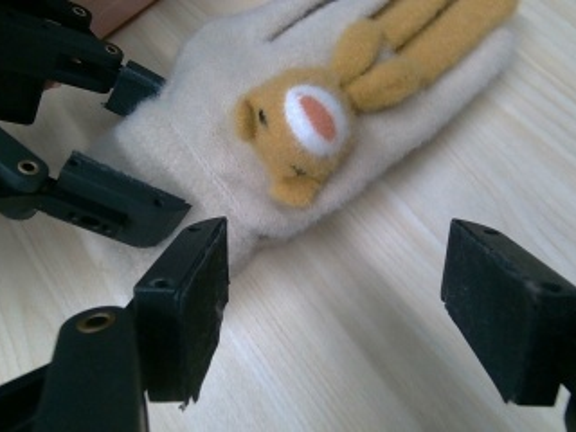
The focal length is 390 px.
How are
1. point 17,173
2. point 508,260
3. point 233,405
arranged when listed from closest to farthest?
point 508,260 < point 17,173 < point 233,405

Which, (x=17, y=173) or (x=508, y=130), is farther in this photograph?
(x=508, y=130)

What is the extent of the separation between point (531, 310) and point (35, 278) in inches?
7.92

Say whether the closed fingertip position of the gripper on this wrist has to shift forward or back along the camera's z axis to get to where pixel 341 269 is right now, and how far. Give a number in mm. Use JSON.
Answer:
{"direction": "forward", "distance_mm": 46}

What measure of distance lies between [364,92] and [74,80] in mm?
120

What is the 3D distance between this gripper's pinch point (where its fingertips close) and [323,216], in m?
0.055

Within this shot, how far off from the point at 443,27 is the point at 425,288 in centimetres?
10.9

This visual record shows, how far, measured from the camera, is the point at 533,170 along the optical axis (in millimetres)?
154

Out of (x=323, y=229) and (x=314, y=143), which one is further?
(x=323, y=229)

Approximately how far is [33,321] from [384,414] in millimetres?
157

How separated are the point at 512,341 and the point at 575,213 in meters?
0.105

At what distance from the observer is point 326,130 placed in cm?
12.5

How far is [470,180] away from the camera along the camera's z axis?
6.23 inches

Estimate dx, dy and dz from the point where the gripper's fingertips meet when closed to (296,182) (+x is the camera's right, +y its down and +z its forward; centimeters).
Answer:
(-0.9, -1.8, 2.5)

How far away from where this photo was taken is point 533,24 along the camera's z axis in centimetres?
17.4

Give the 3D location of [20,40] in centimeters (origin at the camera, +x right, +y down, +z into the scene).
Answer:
(-10.0, -6.6, 14.9)

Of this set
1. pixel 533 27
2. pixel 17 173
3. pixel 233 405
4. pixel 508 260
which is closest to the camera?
pixel 508 260

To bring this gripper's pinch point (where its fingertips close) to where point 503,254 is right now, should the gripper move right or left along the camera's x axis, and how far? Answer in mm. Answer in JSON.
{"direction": "right", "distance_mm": 30}

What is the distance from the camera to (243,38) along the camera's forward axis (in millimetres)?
152

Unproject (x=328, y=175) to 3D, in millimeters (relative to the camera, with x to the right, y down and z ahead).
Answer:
(15, -15, 147)

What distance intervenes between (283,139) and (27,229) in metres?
0.148

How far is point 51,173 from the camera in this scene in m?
0.203

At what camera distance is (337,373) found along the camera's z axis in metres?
0.146

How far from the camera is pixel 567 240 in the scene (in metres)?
0.144

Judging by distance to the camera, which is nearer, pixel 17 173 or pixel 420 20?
pixel 17 173

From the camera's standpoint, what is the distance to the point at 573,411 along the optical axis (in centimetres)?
6.3

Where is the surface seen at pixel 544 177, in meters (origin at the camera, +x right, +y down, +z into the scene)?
(0.103, -0.015, 0.153)
